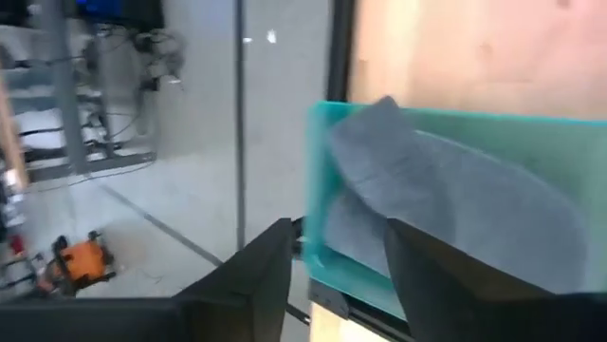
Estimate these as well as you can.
### How far back from the lens is the bin at 569,152? In feet, please.
0.8 ft.

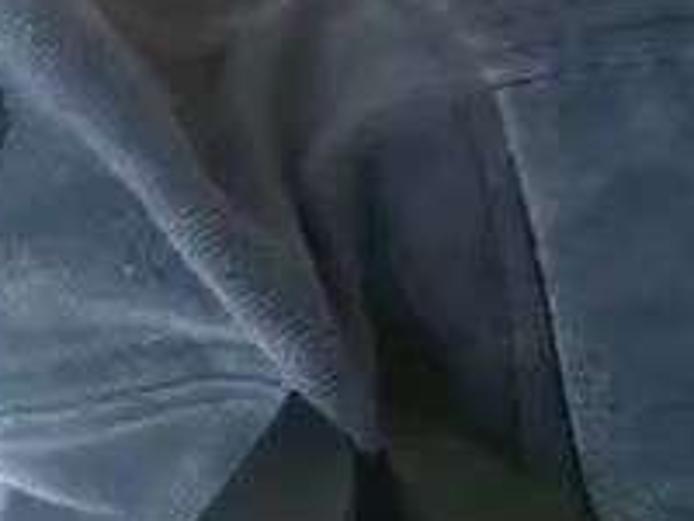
### How far back from the lens is the crown at 26,237? In feet, please.
0.4 ft.

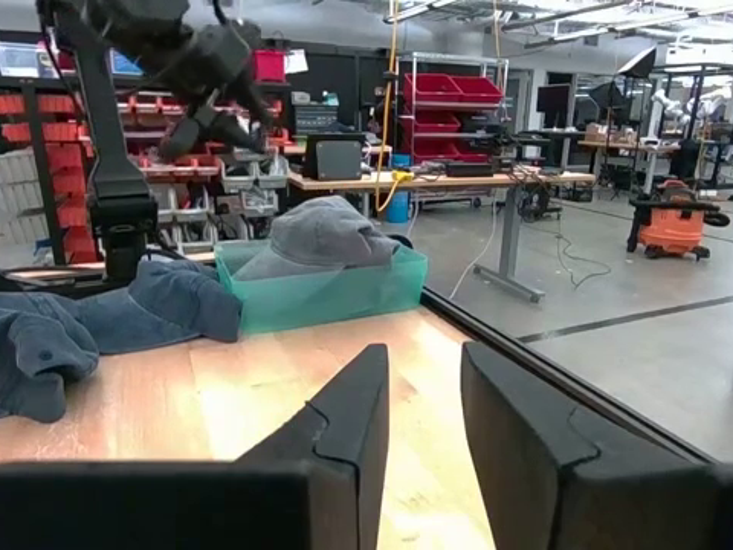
### How far back from the lens is the bin at 326,294? In feet, please.
1.9 ft.

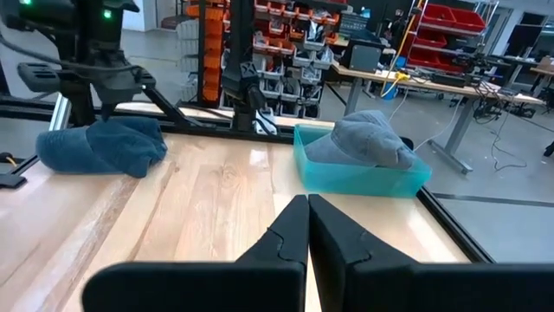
### How far back from the lens is the teal bin at 363,177? In feet, please.
1.7 ft.

